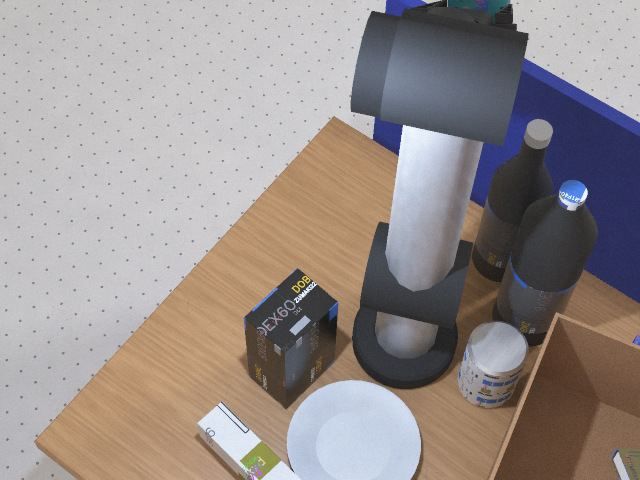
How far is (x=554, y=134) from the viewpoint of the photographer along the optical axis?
161.6 cm

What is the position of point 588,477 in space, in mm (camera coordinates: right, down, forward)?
(332, 293, 1410)

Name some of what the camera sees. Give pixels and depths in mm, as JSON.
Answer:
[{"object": "can", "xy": [492, 364], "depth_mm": 1367}]

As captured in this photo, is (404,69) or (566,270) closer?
(404,69)

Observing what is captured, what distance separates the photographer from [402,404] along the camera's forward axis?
143.6 cm

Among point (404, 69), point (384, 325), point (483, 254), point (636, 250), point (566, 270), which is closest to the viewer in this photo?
point (404, 69)

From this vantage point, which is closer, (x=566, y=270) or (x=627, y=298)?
(x=566, y=270)

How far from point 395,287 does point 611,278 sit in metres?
0.616

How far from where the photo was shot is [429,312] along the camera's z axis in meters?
1.303

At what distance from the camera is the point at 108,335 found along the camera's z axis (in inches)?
89.81

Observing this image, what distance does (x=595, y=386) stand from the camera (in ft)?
4.701

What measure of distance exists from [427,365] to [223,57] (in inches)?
54.13

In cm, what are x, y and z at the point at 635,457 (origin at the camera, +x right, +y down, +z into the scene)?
(34.9, 24.0, 126.1)

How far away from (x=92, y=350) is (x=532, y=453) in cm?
110.5

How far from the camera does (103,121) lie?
2.543 metres

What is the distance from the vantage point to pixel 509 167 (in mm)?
1374

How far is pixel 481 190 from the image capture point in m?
1.838

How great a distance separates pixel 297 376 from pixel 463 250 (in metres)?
0.264
